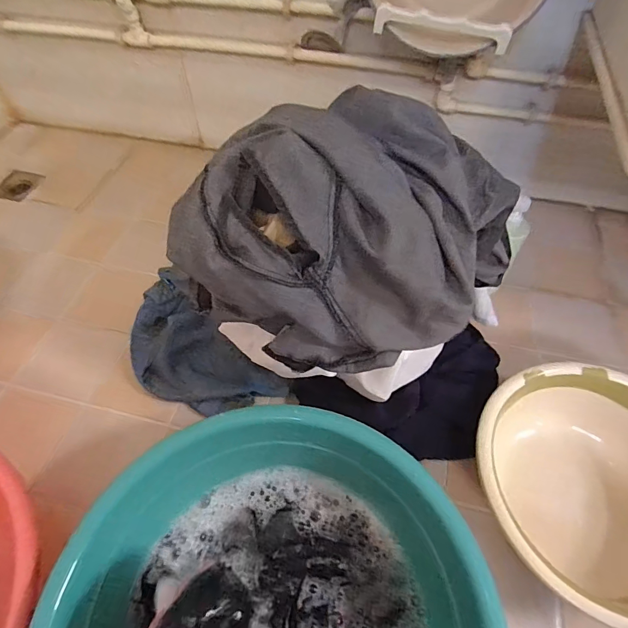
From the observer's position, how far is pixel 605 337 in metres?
0.780

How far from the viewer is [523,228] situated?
72.8 centimetres

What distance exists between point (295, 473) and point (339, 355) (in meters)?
0.206

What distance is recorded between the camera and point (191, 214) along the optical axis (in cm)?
46.7

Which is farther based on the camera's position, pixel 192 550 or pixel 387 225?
pixel 192 550

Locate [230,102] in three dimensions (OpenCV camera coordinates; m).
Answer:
(-0.212, -0.541, 1.051)

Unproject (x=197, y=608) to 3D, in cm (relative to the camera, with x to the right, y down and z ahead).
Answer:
(-9.3, 23.6, 32.9)

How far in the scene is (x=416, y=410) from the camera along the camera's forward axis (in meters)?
0.639

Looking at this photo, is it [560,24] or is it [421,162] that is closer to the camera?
[421,162]

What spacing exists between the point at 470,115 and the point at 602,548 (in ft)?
2.647

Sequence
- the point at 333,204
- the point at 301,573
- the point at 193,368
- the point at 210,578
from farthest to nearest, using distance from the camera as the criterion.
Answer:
1. the point at 193,368
2. the point at 301,573
3. the point at 333,204
4. the point at 210,578

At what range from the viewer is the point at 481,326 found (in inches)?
31.01

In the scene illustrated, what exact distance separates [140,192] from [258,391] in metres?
0.681

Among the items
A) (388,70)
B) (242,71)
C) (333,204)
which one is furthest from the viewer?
(242,71)

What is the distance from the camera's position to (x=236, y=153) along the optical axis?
46.3cm

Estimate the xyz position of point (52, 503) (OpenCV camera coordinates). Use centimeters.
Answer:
(-40.9, 29.7, 64.4)

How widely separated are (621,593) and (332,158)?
25.76 inches

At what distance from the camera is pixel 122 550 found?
18.00 inches

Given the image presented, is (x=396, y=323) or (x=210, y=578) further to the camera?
(x=396, y=323)

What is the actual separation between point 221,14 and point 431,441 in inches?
38.47

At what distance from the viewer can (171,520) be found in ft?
1.692

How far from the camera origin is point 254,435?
0.504 m

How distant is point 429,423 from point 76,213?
96.6cm
